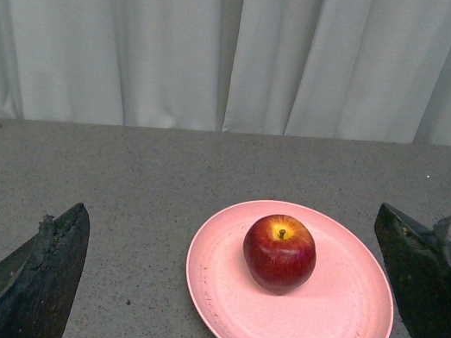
- Along the gripper's pointing direction, how far is the fingertip plane from the plate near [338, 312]?
[A] 0.742 m
[B] 0.156 m
[C] 1.619 m
[D] 0.340 m
- B
- In image terms, is the apple left of the end effector?
[A] No
[B] Yes
- A
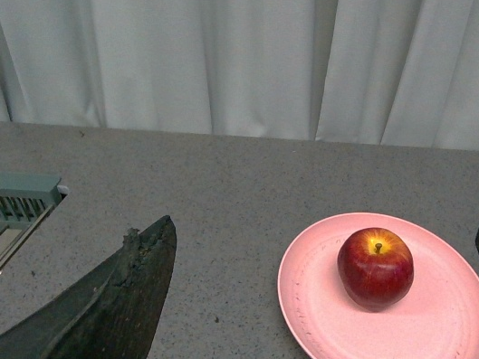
- Along the gripper's pointing direction, how far is the fingertip plane from the plate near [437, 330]?
[A] 0.156 m
[B] 0.322 m
[C] 0.668 m
[D] 0.075 m
- A
- In image terms, is the plate left of the end effector?
[A] Yes
[B] No
- B
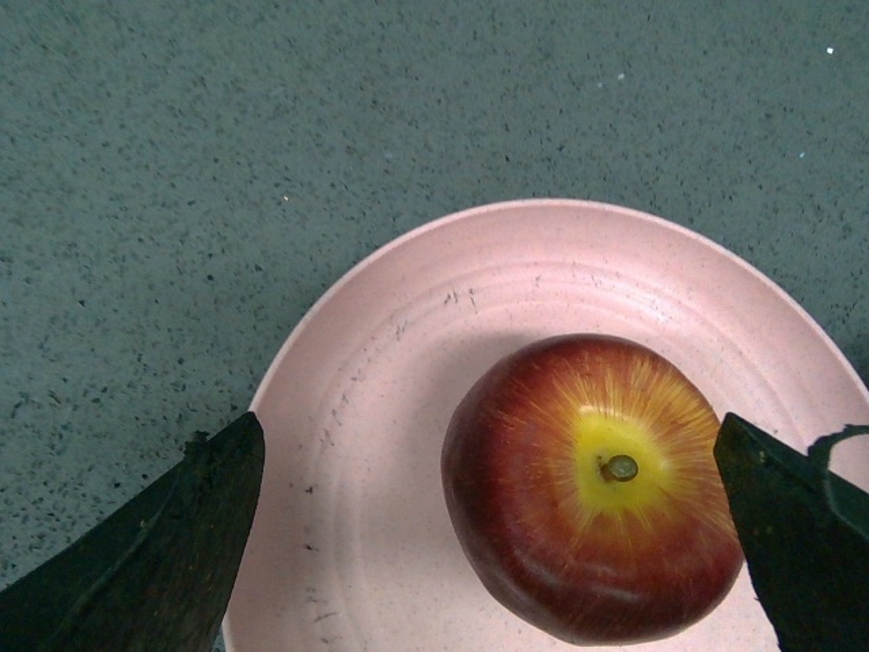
- Along the gripper's pointing direction, how far is the fingertip plane from the apple?
- 0.009 m
- In image terms, is the plate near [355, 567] left of the end effector?
[A] Yes
[B] No
- A
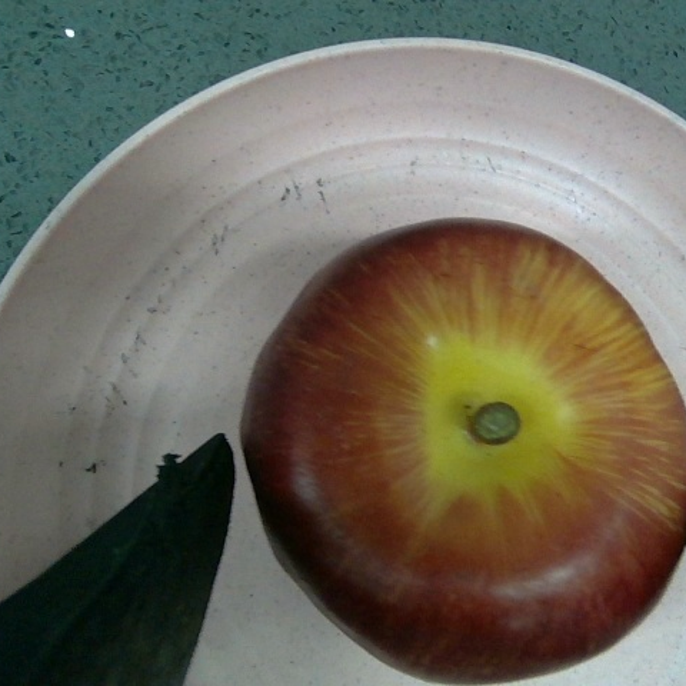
- Along the gripper's pointing direction, how far is the fingertip plane from the plate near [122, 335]?
[A] 0.010 m
[B] 0.020 m
[C] 0.040 m
[D] 0.080 m
- C
- In image terms, is the plate left of the end effector?
[A] Yes
[B] No
- A
